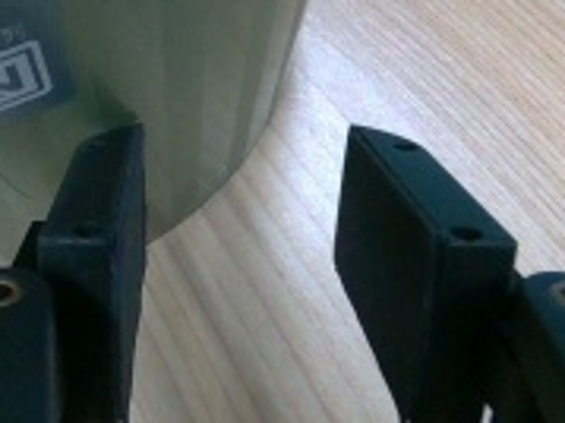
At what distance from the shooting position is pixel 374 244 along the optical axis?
0.310 ft

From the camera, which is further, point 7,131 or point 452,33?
point 452,33

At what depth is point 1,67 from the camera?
0.091m

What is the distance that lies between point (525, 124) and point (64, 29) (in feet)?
0.405

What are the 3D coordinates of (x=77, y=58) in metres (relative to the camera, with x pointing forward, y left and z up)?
(0.098, 0.031, 0.023)

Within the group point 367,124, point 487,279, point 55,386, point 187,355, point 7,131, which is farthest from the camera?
point 367,124

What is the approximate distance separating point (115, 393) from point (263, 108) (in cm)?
9.5

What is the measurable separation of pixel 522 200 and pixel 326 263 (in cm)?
4.8

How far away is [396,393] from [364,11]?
0.417 feet

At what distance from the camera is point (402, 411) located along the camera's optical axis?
8.7 centimetres

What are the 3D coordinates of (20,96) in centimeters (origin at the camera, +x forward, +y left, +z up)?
(9.8, 3.9, 1.7)

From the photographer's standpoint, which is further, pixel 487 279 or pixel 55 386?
pixel 487 279

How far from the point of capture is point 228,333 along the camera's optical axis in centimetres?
15.0

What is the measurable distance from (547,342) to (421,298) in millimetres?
15

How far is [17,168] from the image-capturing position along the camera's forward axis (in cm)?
9.2

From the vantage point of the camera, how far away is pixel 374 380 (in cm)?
14.9

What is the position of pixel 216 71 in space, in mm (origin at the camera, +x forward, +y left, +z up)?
(124, 12, 26)

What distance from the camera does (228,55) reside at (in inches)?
4.90

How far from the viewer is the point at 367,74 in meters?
0.181

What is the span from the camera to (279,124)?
0.173m

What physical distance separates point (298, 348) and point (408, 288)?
0.070 m

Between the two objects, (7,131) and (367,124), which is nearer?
(7,131)

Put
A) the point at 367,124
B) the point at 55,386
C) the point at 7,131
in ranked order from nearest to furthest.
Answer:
the point at 55,386
the point at 7,131
the point at 367,124
